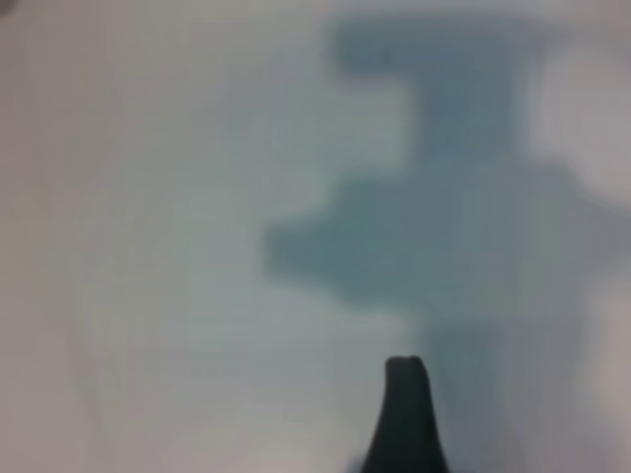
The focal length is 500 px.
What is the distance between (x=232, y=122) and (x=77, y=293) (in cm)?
12.2

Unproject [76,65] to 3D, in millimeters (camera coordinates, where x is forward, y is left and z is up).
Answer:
(277, 132, 87)

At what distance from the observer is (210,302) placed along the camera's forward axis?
26.7cm

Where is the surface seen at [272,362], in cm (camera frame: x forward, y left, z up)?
(26.3, 2.4, -7.1)

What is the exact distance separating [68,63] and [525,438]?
308 mm

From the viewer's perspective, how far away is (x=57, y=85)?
278 mm

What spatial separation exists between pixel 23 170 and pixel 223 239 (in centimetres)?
11.6

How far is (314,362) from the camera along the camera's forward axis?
262mm

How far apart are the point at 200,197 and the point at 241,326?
7.3cm

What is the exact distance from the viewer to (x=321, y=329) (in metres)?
0.264

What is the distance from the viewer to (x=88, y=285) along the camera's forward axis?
10.65 inches

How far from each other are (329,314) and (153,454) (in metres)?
0.113

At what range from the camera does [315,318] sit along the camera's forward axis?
26.5cm

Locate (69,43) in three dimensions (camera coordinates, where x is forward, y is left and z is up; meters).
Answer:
(0.277, 0.135, 0.099)

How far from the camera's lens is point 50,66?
0.277 meters

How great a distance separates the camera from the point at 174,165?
0.905 ft

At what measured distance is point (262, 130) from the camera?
265 mm

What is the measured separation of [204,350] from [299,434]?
0.065 m
